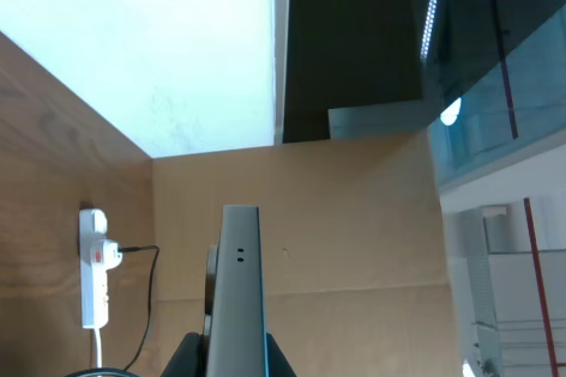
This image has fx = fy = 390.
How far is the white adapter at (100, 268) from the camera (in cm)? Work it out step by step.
Actual size ≈ 20.7 cm
Endpoints: (98, 209), (103, 325)
Size in the image = √((103 − 98)² + (325 − 209)²) = 116 px
Distance = focal length × actual size ÷ size in the image = 390 × 20.7 ÷ 116 = 69.6 cm
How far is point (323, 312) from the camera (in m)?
1.001
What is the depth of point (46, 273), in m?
0.574
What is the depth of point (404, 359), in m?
0.952
